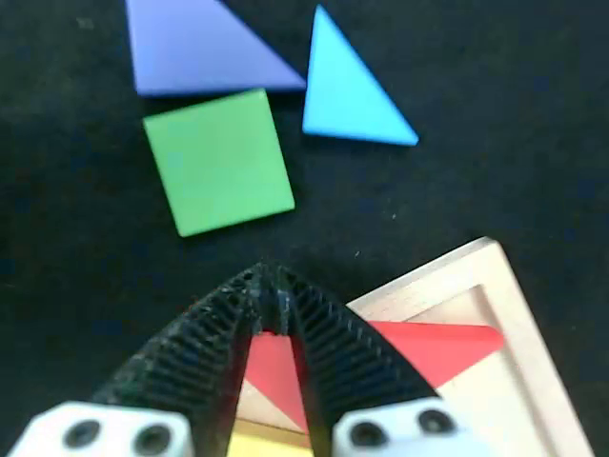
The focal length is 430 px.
**Find the depth of the light blue triangle located at (348, 90). [m] Return JSON.**
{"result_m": 0.132}

**In this image, is the green square located at (220, 160) over 0.08 meters away from the camera? Return JSON.**
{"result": true}

**Can you estimate how far the purple triangle located at (195, 49) is from the green square located at (220, 160)? [m] Return JSON.**
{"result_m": 0.034}

**How long would a straight line from the light blue triangle located at (348, 90) to the spot at (231, 28) be? [m] Return JSON.**
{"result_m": 0.040}

